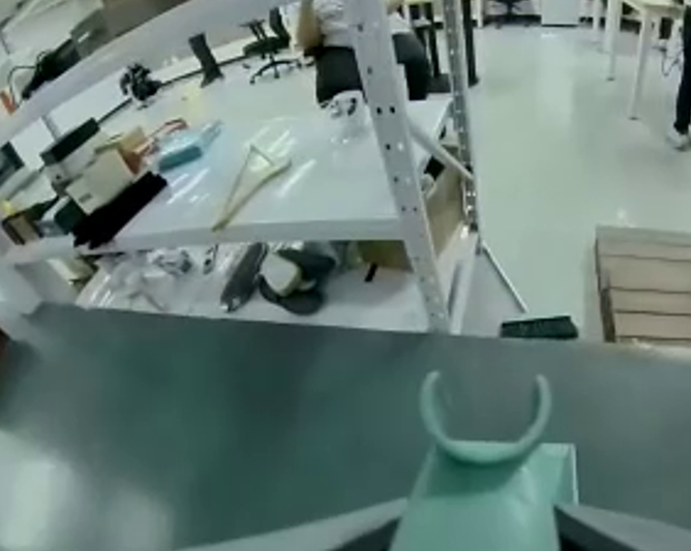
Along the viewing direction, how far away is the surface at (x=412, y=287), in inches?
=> 45.2 inches, roughly.
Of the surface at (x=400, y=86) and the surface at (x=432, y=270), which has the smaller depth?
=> The surface at (x=400, y=86) is closer to the camera.
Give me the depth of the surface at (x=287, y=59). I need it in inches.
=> Roughly 188.9 inches from the viewpoint.
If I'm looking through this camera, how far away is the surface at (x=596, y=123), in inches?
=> Maybe 75.4 inches.
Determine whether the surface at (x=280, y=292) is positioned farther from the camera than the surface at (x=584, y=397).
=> Yep
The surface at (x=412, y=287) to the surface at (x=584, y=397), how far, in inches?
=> ~25.4 inches
